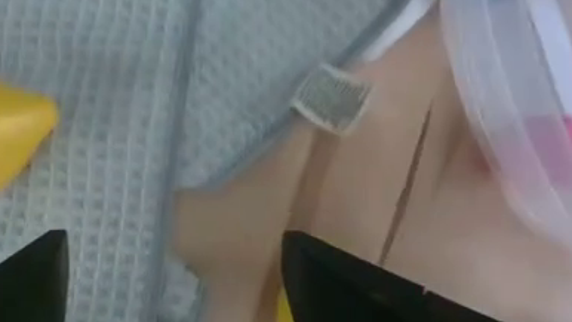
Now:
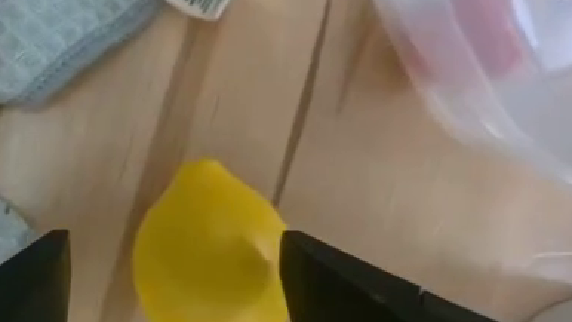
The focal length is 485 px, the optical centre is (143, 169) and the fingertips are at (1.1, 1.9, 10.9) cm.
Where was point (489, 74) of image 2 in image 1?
[555, 185]
